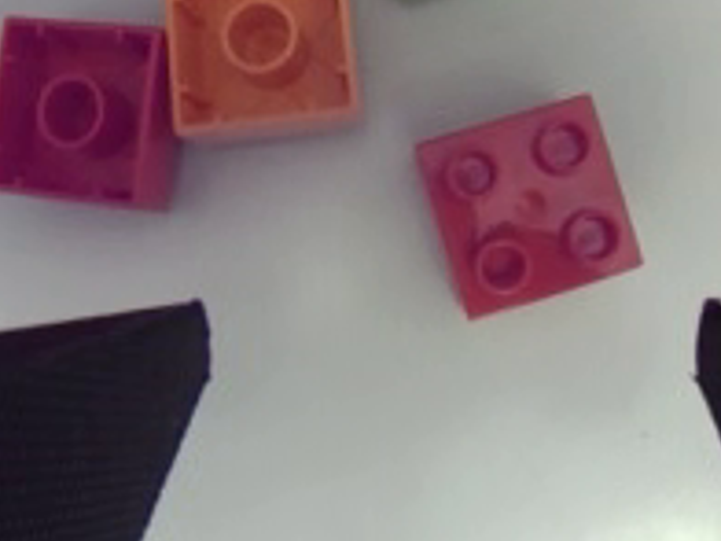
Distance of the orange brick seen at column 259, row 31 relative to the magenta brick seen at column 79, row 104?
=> 3.6 centimeters
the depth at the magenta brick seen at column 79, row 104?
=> 14.5 centimeters
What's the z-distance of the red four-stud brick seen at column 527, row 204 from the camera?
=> 13.8 centimeters
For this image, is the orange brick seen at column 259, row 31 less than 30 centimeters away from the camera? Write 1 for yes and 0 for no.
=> 1
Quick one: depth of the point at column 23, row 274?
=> 16.4 centimeters
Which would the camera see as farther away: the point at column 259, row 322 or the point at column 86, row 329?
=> the point at column 259, row 322
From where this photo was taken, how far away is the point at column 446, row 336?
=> 15.9 centimeters
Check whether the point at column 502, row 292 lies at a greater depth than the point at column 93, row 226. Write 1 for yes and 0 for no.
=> 0
